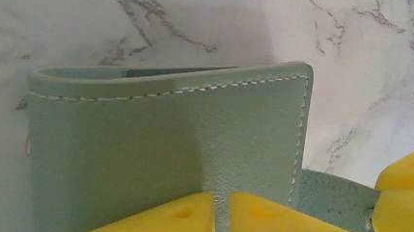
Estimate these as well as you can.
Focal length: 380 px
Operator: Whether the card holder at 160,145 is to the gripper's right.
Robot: nope
